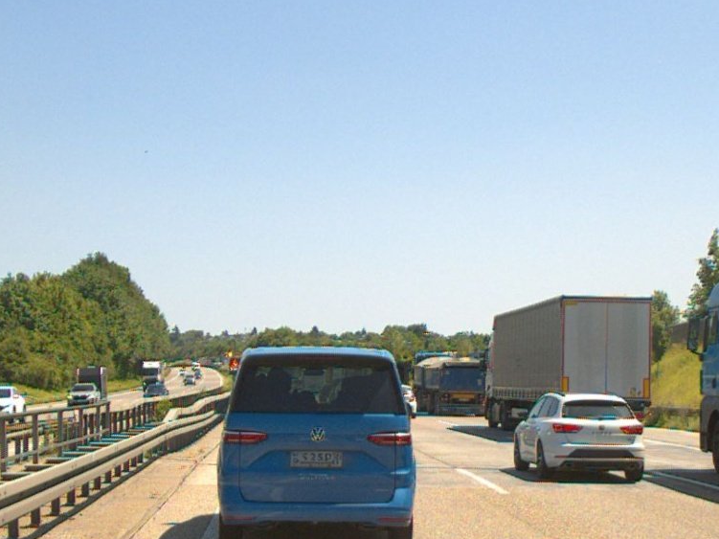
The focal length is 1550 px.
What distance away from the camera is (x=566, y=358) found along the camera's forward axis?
43.6 metres

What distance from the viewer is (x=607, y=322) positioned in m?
43.6

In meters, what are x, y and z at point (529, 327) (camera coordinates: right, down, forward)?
(5.44, 1.79, 49.32)

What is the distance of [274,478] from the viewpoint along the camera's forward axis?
45.4ft

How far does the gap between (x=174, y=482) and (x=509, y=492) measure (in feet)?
16.0

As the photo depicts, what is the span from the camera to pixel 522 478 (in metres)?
25.5

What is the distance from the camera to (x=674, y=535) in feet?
53.8

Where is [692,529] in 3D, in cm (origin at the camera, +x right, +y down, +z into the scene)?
(368, 274, 1702)

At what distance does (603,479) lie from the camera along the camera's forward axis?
25598 millimetres

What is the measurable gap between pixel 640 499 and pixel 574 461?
3.77 meters

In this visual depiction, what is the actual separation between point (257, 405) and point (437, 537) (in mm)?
2883

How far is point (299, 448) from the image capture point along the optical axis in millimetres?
13870

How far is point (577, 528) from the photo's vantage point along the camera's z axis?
16974 mm

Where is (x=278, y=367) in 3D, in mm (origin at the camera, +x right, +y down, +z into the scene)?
(-743, 847, 14048)

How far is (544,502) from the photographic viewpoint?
20.5m
